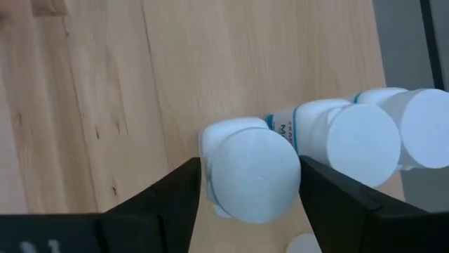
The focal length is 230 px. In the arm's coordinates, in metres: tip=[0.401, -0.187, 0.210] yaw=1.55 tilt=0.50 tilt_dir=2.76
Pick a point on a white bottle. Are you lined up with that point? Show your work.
White bottle: at (250, 172)
Going straight down, the gripper lands at: (248, 166)
Offset right in the image: about -0.005 m
Offset up in the image: about -0.001 m
Image right, in the arm's axes = (cos(yaw), sin(yaw)) = (cos(1.55), sin(1.55)) = (0.021, 1.000)
Image up, in the arm's axes = (-sin(yaw), cos(yaw)) = (-1.000, 0.021)
Move = offset right * image right + offset up * image up = -0.005 * (0.021, 1.000) + (-0.001) * (-1.000, 0.021) = (0.001, -0.005) m
Goal = tip + move = (0.401, -0.187) + (0.001, -0.005) = (0.402, -0.192) m
Length of the move = sqrt(0.001^2 + (-0.005)^2) = 0.005 m
Lined up (within 0.02 m)? 0.005 < 0.02, so yes
